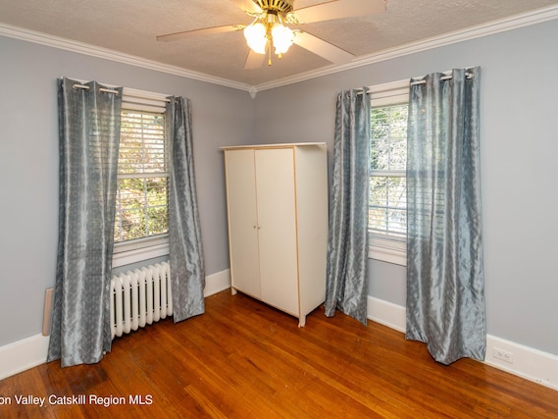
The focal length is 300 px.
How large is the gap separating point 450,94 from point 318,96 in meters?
1.30

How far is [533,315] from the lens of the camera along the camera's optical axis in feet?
6.71

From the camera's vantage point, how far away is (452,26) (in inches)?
81.0

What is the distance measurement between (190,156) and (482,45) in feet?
8.40

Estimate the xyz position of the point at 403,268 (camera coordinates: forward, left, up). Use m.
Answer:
(2.67, -1.13, -0.53)

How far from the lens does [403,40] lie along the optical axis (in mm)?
2304

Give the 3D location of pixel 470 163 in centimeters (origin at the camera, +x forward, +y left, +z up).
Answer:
(217, -141, 34)

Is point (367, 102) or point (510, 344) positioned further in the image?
point (367, 102)

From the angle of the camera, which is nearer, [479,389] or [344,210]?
[479,389]

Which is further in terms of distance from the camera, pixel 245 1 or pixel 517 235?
pixel 517 235

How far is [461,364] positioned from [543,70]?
213 centimetres

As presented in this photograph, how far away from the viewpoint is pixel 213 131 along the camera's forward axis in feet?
11.1

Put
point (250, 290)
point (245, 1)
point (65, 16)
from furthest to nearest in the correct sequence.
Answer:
point (250, 290) > point (65, 16) > point (245, 1)

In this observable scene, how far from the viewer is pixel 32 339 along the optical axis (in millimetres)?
2299

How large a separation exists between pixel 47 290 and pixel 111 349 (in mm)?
688

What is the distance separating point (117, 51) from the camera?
2515 mm

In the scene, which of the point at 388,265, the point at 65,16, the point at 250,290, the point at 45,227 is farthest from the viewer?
the point at 250,290

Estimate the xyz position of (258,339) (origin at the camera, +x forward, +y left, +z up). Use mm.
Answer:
(2630, 180, -1142)

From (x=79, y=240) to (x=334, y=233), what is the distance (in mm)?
2198

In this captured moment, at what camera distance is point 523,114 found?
1985 millimetres

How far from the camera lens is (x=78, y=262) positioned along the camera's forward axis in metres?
2.35

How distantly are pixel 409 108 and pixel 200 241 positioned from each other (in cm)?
230

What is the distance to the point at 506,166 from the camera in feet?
6.81
